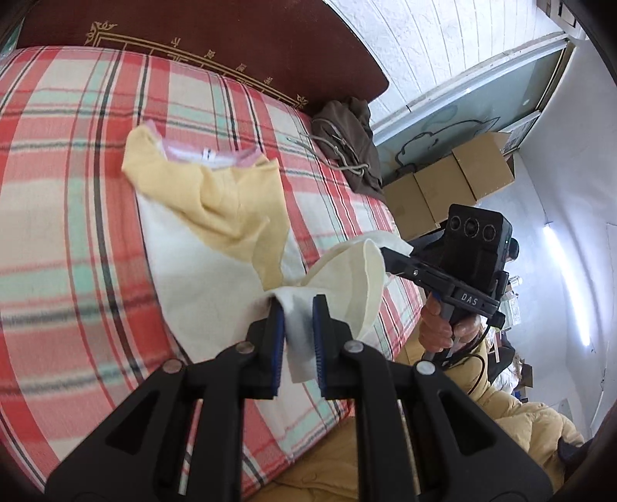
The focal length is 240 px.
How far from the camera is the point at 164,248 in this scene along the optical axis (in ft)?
0.632

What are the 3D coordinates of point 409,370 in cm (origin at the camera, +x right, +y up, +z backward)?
(4.0, -4.5, -7.2)

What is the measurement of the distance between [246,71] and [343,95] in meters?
0.278

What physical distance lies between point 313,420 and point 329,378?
236mm

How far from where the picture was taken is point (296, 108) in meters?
0.517

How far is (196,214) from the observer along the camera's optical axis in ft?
0.737

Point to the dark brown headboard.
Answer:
(231, 43)

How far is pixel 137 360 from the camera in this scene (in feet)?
0.463

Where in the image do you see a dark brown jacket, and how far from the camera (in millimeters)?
(347, 139), 511 millimeters

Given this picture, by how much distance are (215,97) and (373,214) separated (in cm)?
46.6

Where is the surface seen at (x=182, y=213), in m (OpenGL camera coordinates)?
(-0.120, 0.034, -0.219)

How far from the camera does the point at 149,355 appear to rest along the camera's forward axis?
0.492 ft

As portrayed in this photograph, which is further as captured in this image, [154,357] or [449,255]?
[449,255]

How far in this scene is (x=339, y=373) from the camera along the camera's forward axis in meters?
0.073

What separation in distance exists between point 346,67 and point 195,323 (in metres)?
0.572

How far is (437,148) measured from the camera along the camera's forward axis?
110.6 cm

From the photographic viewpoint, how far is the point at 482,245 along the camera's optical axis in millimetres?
173

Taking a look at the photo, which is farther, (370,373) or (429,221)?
(429,221)

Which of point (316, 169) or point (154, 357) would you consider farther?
point (316, 169)
